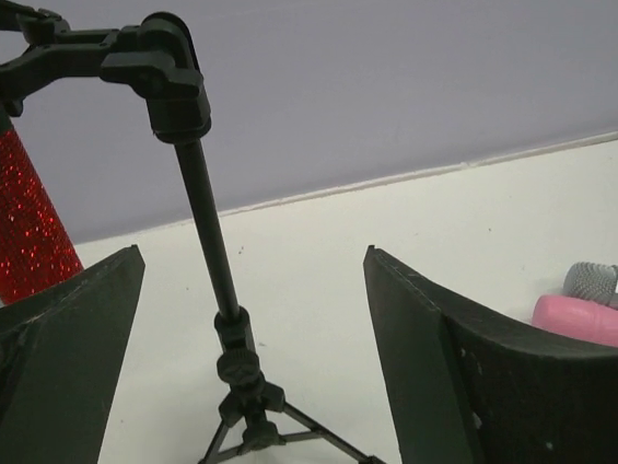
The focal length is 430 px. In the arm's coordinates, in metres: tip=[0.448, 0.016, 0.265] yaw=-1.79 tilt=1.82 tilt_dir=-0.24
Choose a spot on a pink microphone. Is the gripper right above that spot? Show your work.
Pink microphone: pixel (578, 319)
Spot straight below the gripper: below the picture
Gap right in the picture ≈ 0.244 m
Gap up in the picture ≈ 0.121 m
Picture right, in the arm's axes = (cos(yaw), sin(yaw)) = (cos(-1.79), sin(-1.79)) = (-0.217, -0.976)
Picture up, in the arm's axes = (-sin(yaw), cos(yaw)) = (0.976, -0.217)
Move = gap right × picture right + gap up × picture up = 0.244 × (-0.217, -0.976) + 0.121 × (0.976, -0.217) = (0.065, -0.264) m
Target = tip + move = (0.448, 0.016) + (0.065, -0.264) = (0.513, -0.248) m
Distance to move = √(0.065² + (-0.264)²) = 0.272 m
Lined up (within 0.02 m)? 0.272 ≥ 0.02, so no
